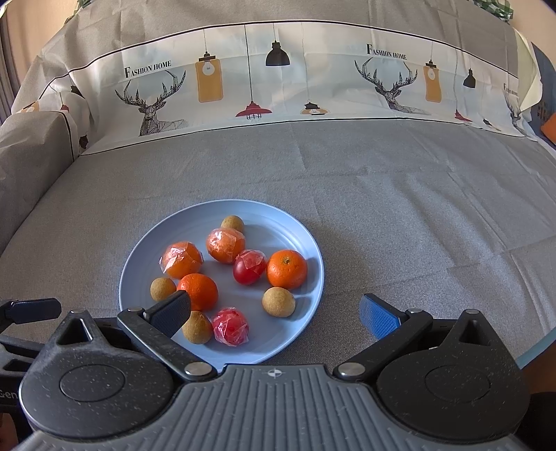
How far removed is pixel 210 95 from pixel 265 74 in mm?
140

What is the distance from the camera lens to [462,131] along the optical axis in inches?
20.04

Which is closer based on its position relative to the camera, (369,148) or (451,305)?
(451,305)

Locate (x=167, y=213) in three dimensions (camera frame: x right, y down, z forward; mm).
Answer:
(-146, -26, 331)

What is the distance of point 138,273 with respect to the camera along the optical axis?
0.241 m

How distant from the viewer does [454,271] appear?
24.1cm

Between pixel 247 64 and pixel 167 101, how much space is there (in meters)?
0.214

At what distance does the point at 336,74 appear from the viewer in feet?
1.793

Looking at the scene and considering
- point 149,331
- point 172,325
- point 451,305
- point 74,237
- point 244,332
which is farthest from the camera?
point 74,237

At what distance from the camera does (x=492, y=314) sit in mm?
197

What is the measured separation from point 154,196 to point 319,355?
313 mm

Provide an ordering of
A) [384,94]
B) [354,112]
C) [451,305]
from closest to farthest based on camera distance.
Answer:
[451,305], [354,112], [384,94]

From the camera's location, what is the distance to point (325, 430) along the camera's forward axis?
0.038 meters

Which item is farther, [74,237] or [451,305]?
[74,237]

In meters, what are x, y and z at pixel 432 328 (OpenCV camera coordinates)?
(0.058, 0.035, 0.078)

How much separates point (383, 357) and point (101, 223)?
1.276 feet

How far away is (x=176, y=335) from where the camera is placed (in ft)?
0.675

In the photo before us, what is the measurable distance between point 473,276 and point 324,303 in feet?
0.605

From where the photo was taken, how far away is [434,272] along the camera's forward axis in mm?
244

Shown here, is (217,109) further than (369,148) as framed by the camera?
Yes

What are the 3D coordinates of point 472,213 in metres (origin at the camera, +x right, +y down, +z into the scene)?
(0.294, -0.029, 0.306)

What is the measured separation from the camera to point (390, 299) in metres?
0.228

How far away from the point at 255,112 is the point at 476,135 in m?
0.581
